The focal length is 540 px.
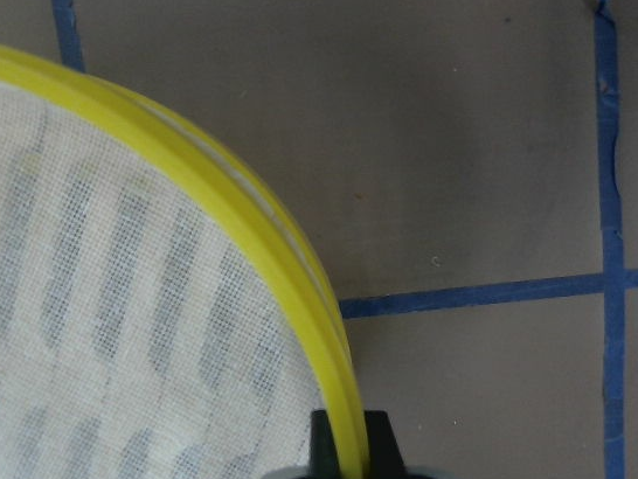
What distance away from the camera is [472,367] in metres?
0.273

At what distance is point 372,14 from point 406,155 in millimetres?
64

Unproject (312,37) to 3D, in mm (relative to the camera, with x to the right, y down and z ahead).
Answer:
(-3, -91, 246)

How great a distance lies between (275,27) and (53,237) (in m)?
0.144

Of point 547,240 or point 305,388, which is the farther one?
point 547,240

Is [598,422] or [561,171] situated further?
[598,422]

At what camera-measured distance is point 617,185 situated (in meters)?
0.256

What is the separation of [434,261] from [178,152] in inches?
6.94

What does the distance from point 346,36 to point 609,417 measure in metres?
0.229

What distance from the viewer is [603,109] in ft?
0.821

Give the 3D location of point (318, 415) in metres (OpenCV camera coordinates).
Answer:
(0.000, 0.049, 0.152)

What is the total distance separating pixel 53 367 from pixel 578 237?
23.0 centimetres

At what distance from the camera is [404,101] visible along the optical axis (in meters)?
0.251

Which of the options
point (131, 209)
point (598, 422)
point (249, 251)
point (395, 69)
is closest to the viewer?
point (249, 251)

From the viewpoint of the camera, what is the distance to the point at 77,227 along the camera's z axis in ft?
0.504

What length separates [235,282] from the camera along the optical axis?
15.3 cm

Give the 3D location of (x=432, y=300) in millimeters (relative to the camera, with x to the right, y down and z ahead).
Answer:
(56, 30, 267)

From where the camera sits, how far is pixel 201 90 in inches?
9.87

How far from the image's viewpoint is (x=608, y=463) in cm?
28.2

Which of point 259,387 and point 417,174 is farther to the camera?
point 417,174

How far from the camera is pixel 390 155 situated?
0.837 ft

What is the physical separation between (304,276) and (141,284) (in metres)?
0.063

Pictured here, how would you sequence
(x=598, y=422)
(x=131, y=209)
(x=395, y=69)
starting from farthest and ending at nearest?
(x=598, y=422) > (x=395, y=69) > (x=131, y=209)
